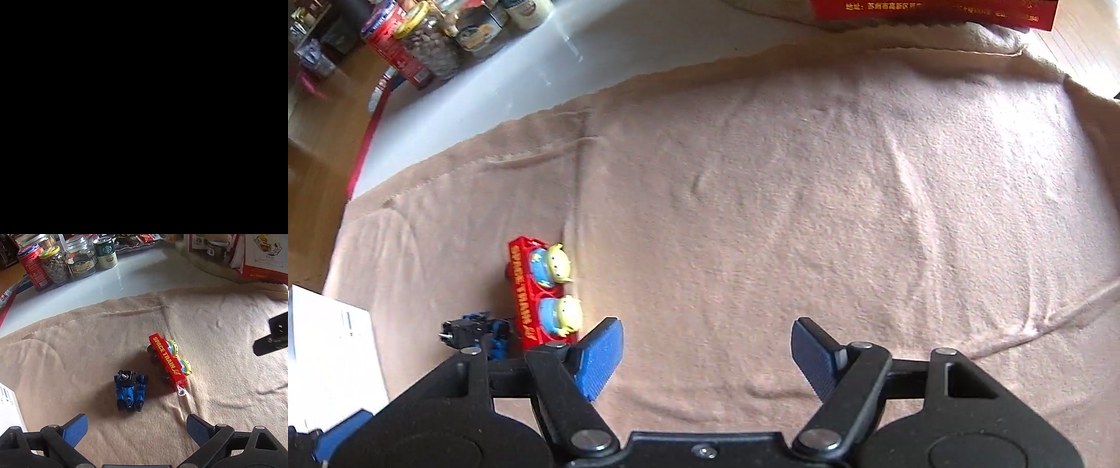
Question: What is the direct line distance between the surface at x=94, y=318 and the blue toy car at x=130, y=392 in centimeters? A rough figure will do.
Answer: 20

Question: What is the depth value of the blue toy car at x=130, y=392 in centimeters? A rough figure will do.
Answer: 23

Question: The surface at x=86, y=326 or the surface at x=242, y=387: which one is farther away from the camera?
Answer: surface at x=86, y=326

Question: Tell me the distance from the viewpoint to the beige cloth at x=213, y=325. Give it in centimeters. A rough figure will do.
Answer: 32

